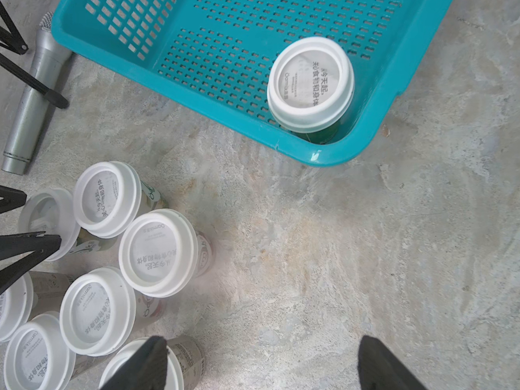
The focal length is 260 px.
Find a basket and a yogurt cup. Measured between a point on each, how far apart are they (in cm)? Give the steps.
Basket: at (189, 21), depth ≈ 37.1 cm
Yogurt cup: at (103, 308), depth ≈ 24.2 cm
Gap in the image plane ≈ 33.0 cm
Depth gap = 37.1 − 24.2 = 12.9 cm
Total distance = √(gap in the image plane² + depth gap²) = √(33.0² + 12.9²) = 35.4 cm
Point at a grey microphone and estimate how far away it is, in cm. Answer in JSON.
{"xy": [51, 55], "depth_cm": 40.6}
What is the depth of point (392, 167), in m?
0.258
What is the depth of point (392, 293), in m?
0.237
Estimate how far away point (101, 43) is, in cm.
32.1
